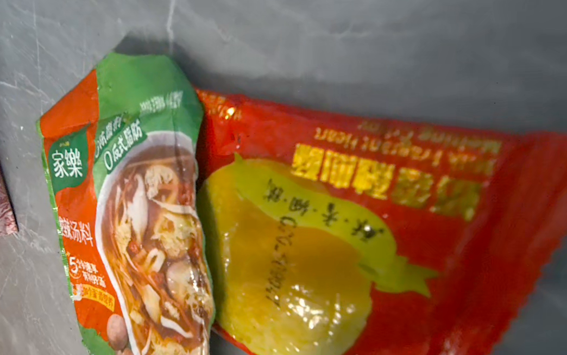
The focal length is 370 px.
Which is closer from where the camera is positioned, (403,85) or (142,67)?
(403,85)

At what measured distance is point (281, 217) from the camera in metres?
0.104

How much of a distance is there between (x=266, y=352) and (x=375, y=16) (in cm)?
9.1

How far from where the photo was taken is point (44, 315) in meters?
0.230

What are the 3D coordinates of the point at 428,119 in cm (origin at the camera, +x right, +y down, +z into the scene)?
(3.1, -1.2, 9.9)

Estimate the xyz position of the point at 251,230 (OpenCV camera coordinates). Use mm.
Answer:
(-10, 15, 108)

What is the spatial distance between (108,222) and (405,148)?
0.371 feet

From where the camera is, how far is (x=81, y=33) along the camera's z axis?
5.88 inches

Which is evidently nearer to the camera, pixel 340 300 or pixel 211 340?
pixel 340 300

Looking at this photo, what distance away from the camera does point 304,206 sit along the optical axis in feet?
0.331

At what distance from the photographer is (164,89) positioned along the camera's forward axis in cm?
11.7

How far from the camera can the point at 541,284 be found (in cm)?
9.5

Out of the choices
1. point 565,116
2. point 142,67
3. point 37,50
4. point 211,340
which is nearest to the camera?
point 565,116

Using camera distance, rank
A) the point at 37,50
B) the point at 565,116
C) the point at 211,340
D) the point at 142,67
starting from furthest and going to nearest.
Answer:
the point at 37,50 → the point at 211,340 → the point at 142,67 → the point at 565,116

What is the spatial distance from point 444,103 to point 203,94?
62 millimetres

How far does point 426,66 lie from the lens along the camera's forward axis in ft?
0.317

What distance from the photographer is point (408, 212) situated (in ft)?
0.302

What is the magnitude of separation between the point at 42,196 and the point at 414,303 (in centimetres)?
20.2

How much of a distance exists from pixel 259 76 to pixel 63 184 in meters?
0.118

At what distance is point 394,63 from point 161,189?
0.075 metres

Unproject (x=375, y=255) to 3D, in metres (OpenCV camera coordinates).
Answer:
(0.021, 0.018, 0.096)

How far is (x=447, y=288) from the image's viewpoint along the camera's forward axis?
0.093 metres

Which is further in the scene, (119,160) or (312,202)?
(119,160)
